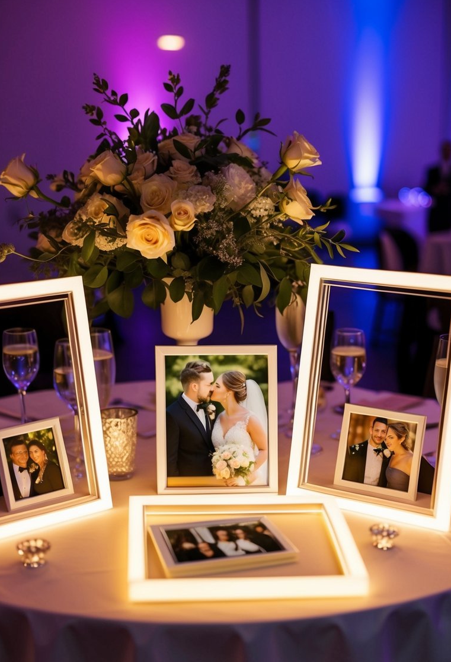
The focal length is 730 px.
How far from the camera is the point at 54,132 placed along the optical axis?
26.7 ft

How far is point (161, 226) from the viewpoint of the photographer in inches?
55.6

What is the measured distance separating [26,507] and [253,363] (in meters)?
0.54

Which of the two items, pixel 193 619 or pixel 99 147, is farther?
pixel 99 147

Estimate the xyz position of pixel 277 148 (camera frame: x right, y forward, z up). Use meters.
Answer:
(0.78, 10.94, 2.72)

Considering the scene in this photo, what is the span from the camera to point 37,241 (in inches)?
76.1

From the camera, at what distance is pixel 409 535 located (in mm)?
1389

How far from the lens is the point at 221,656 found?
1.13m

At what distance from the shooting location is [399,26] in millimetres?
12054

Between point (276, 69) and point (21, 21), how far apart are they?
4.05m

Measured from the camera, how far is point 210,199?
1.51 metres

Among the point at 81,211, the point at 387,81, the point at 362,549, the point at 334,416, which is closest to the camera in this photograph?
the point at 362,549

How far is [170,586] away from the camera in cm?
115

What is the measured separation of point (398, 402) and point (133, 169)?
1.09 meters

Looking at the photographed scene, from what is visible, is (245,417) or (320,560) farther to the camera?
(245,417)

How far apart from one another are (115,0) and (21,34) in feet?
4.38

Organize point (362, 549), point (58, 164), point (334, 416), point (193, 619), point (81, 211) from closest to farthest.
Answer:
point (193, 619)
point (362, 549)
point (81, 211)
point (334, 416)
point (58, 164)

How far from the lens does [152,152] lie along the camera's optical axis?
1684 mm

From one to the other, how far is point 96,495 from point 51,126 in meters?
7.28

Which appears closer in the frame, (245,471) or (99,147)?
(245,471)

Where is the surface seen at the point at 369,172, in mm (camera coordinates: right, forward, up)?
(2468, 12543, 2707)

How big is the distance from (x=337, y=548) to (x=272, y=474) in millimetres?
270

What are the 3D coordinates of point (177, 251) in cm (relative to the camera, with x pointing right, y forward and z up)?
(-10, 160, 17)
